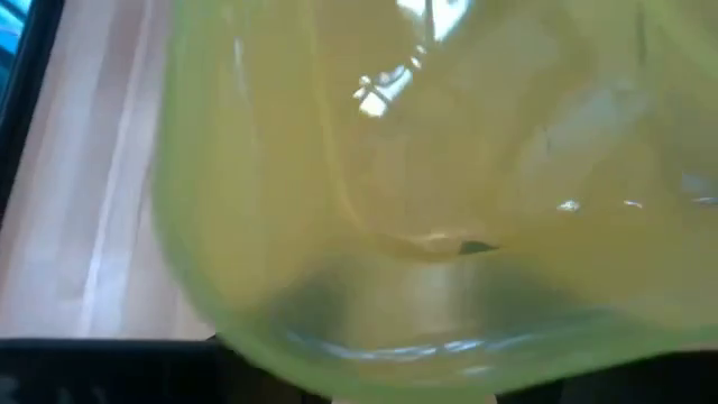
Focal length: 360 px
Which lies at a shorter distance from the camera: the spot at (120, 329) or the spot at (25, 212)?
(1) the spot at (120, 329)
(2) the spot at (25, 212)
1
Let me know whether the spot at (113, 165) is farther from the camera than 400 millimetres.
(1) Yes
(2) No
2
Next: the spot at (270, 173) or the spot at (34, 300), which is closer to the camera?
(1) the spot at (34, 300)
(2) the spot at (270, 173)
2
